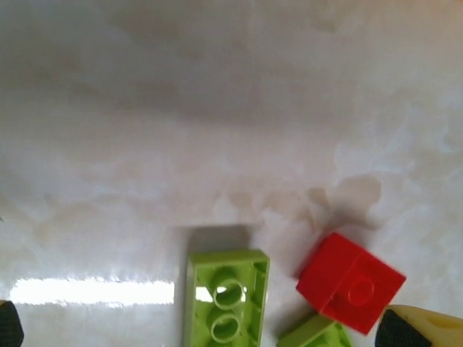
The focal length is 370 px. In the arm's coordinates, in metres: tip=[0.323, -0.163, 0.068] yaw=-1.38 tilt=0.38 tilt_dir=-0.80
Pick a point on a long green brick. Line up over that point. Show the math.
Long green brick: pixel (224, 324)
Going straight down, the gripper lands at: (151, 241)
Offset right in the picture ≈ 0.028 m
Offset up in the picture ≈ -0.039 m
Picture right, in the arm's axes = (cos(yaw), sin(yaw)) = (cos(-1.38), sin(-1.38)) = (0.190, -0.982)
Picture up, in the arm's axes = (-sin(yaw), cos(yaw)) = (0.982, 0.190)
Move = offset right · picture right + offset up · picture up = 0.028 · (0.190, -0.982) + (-0.039) · (0.982, 0.190) = (-0.033, -0.035) m
New position = tip + move = (0.323, -0.163) + (-0.033, -0.035) = (0.290, -0.198) m
Length of the move = √((-0.033)² + (-0.035)²) = 0.048 m
Lined up before the move (within 0.02 m)? 0.048 ≥ 0.02, so no
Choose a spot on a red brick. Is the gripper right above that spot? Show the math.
Red brick: pixel (351, 282)
Going straight down, the gripper lands at: (151, 241)
Offset right in the picture ≈ 0.079 m
Offset up in the picture ≈ -0.019 m
Picture right, in the arm's axes = (cos(yaw), sin(yaw)) = (cos(-1.38), sin(-1.38)) = (0.190, -0.982)
Picture up, in the arm's axes = (-sin(yaw), cos(yaw)) = (0.982, 0.190)
Move = offset right · picture right + offset up · picture up = 0.079 · (0.190, -0.982) + (-0.019) · (0.982, 0.190) = (-0.004, -0.081) m
New position = tip + move = (0.323, -0.163) + (-0.004, -0.081) = (0.319, -0.244) m
Length of the move = √((-0.004)² + (-0.081)²) = 0.081 m
Lined up (within 0.02 m)? 0.081 ≥ 0.02, so no
